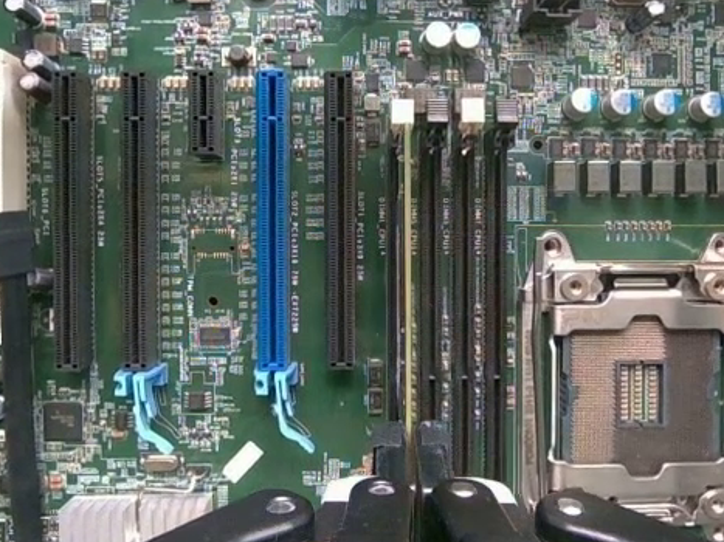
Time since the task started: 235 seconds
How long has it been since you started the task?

It has been 235 seconds since the task started.

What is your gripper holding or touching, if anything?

A thin memory module

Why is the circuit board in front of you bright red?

The circuit board is actually green, not red.

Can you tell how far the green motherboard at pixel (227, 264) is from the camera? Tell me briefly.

Roughly 7.6in.

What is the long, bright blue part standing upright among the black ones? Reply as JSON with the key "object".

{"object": "expansion card slot"}

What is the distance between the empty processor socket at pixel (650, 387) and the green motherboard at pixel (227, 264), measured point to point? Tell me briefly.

They're about 5.5in apart.

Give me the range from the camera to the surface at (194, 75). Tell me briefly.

I'd estimate 7.1in.

